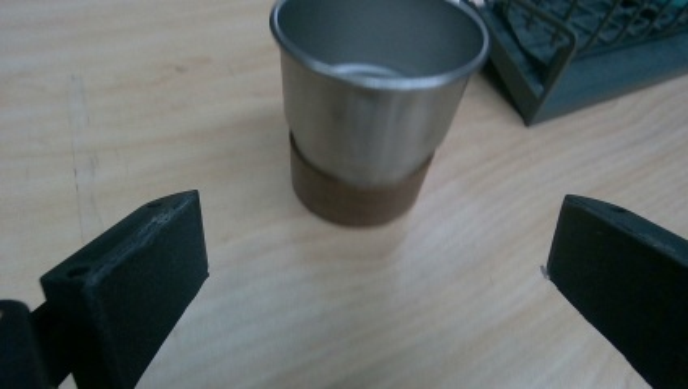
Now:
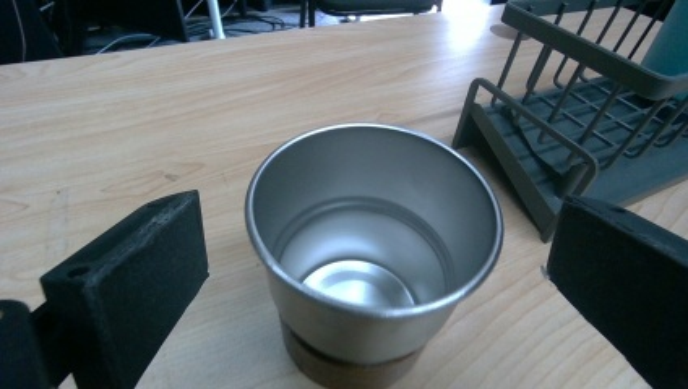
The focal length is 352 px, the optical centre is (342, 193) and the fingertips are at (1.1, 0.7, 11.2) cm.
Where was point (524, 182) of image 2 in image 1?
[512, 73]
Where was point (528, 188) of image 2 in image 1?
[515, 79]
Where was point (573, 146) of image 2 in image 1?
[557, 23]
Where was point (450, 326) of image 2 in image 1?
[442, 183]
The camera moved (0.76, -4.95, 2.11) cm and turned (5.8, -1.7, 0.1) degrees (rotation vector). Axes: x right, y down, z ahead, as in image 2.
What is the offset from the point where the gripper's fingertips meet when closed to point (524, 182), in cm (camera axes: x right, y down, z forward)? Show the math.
Match in image 1: (512, 73)
Lens distortion: small
Without the rotation = (512, 73) rotated by (-5.8, 1.7, -0.1) degrees = (520, 110)
Shift in y = 110 − 182 = -72 px
Pixels from centre = 110 − 193 = -83 px
Depth = (focal length × move down − pixels from centre × move ahead) ÷ shift = (352 × (-4.95) − (-83) × 2.11) ÷ (-72) = (-1742.4 − (-175.13)) ÷ (-72) = -1567.27 ÷ (-72) = 21.8 cm
Right of the camera = (x − centre x) × depth ÷ focal length = (524 − 342) × 21.8 ÷ 352 = 11.3 cm
Down from the camera = (y − centre y) × depth ÷ focal length = (182 − 193) × 21.8 ÷ 352 = -0.7 cm
From the fingertips = (right, down, depth) − fingertips = (11.3, -0.7, 21.8) − (1.1, 0.7, 11.2) = (10.2, -1.4, 10.6) cm
Between the fingers? no
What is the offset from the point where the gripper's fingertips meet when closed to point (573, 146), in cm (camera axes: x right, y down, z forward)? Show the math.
Match in image 1: (557, 23)
Lens distortion: small
Without the rotation = (557, 23) rotated by (-5.8, 1.7, -0.1) degrees = (562, 62)
Shift in y = 62 − 146 = -84 px
Pixels from centre = 62 − 193 = -131 px
Depth = (focal length × move down − pixels from centre × move ahead) ÷ shift = (352 × (-4.95) − (-131) × 2.11) ÷ (-84) = (-1742.4 − (-276.41)) ÷ (-84) = -1465.99 ÷ (-84) = 17.5 cm
Right of the camera = (x − centre x) × depth ÷ focal length = (573 − 342) × 17.5 ÷ 352 = 11.5 cm
Down from the camera = (y − centre y) × depth ÷ focal length = (146 − 193) × 17.5 ÷ 352 = -2.3 cm
From the fingertips = (right, down, depth) − fingertips = (11.5, -2.3, 17.5) − (1.1, 0.7, 11.2) = (10.4, -3.0, 6.3) cm
Between the fingers? no
